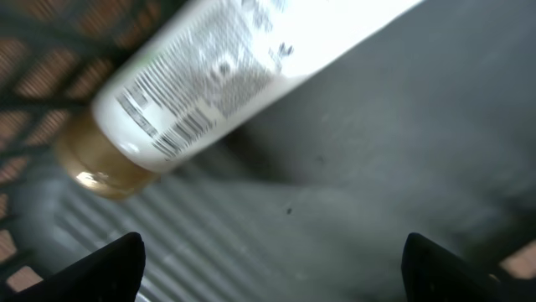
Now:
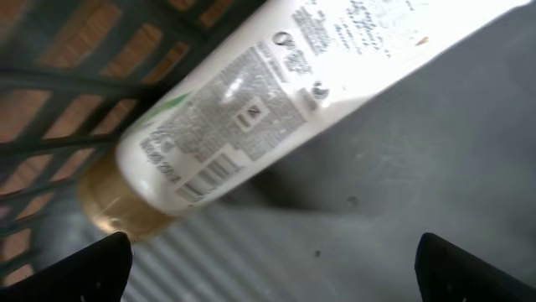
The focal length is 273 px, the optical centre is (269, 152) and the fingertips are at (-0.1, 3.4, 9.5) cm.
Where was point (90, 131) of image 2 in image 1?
[63, 91]
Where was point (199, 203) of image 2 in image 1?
[177, 157]
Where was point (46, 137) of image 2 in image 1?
[20, 94]
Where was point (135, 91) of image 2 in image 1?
[107, 50]
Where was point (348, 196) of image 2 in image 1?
[316, 155]
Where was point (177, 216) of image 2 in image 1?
[155, 173]
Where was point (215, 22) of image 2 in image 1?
out of view
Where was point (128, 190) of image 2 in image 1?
[108, 144]
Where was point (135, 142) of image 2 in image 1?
[112, 96]
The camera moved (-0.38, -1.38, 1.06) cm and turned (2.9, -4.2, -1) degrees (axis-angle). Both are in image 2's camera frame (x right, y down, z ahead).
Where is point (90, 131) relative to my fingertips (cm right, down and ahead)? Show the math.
In image 1: (63, 91)
Lens distortion: small
With the camera's turn undone = (63, 91) rotated by (-2.9, 4.2, 1) degrees = (96, 105)
Shift in y = 105 - 131 = -26 px
Pixels from centre = 105 - 152 = -47 px
Depth = (focal length * move down - pixels from centre * move ahead) / shift = (273 * (-1.38) - (-47) * 1.06) / (-26) = (-376.74 - (-49.82)) / (-26) = -326.92 / (-26) = 12.6 cm
Right of the camera = (x - centre x) * depth / focal length = (90 - 269) * 12.6 / 273 = -8.3 cm
Down from the camera = (y - centre y) * depth / focal length = (131 - 152) * 12.6 / 273 = -1.0 cm
Offset = (right, down, depth) - fingertips = (-8.3, -1.0, 12.6) - (-0.1, 3.4, 9.5) = (-8.2, -4.4, 3.1) cm
If I closed now, would that point be between the fingertips? no
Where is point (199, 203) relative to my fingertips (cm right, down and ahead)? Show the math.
In image 1: (177, 157)
Lens distortion: small
With the camera's turn undone = (177, 157) rotated by (-2.9, 4.2, 1) degrees = (198, 169)
Shift in y = 169 - 203 = -34 px
Pixels from centre = 169 - 152 = 17 px
Depth = (focal length * move down - pixels from centre * move ahead) / shift = (273 * (-1.38) - 17 * 1.06) / (-34) = (-376.74 - 18.02) / (-34) = -394.76 / (-34) = 11.6 cm
Right of the camera = (x - centre x) * depth / focal length = (199 - 269) * 11.6 / 273 = -3.0 cm
Down from the camera = (y - centre y) * depth / focal length = (203 - 152) * 11.6 / 273 = 2.2 cm
Offset = (right, down, depth) - fingertips = (-3.0, 2.2, 11.6) - (-0.1, 3.4, 9.5) = (-2.9, -1.2, 2.1) cm
If I closed now, would that point be between the fingertips? no
